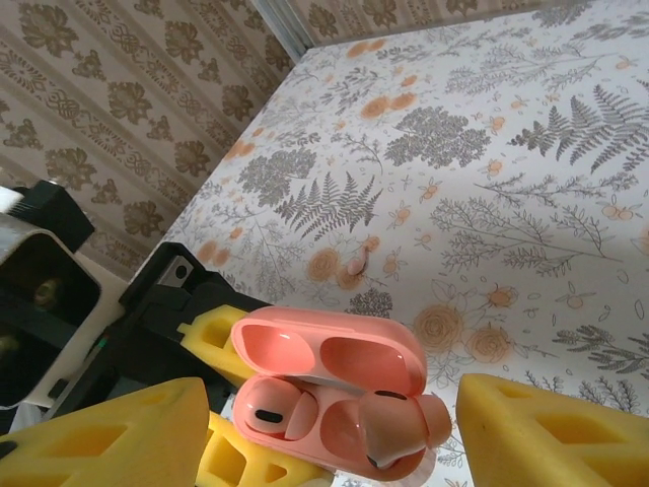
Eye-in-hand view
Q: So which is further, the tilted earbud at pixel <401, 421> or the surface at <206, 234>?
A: surface at <206, 234>
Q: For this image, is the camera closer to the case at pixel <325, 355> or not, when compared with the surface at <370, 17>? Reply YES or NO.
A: YES.
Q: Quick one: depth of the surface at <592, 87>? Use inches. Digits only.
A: 14.1
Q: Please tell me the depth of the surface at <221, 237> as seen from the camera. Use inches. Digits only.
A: 22.0
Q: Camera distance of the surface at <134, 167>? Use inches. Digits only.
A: 26.5
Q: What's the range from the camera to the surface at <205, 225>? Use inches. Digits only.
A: 23.7
